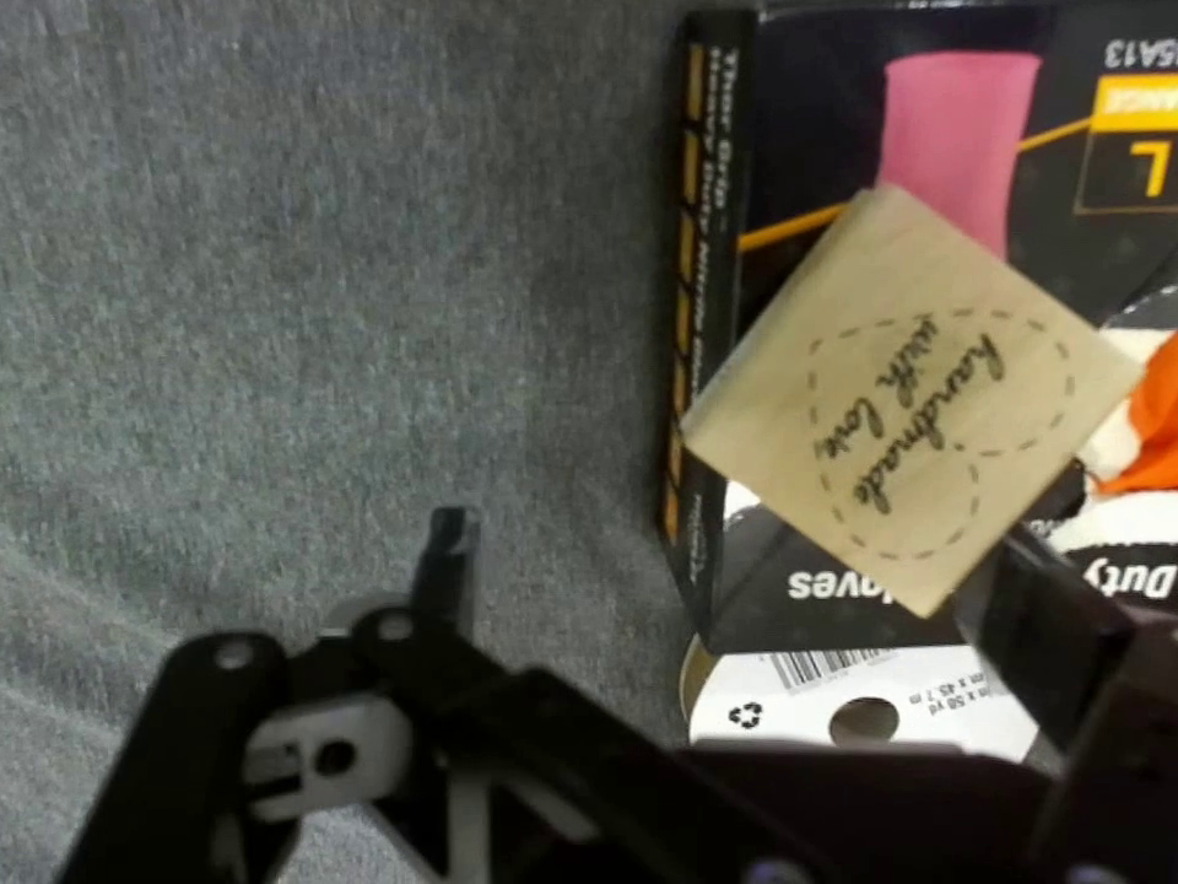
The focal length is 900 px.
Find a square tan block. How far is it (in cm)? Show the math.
Pixel: (903, 393)
Endpoints: (802, 535), (1013, 267)
Apparent span = √((1013 - 802)² + (535 - 267)²) = 341 px
Actual span ≈ 5.6 cm
Depth = focal length × actual span / apparent span = 900 × 5.6 / 341 = 14.8 cm
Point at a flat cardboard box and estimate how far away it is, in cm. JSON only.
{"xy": [1075, 251], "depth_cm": 16.2}
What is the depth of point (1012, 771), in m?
0.094
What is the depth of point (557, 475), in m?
0.247
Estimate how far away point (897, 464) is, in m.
0.156
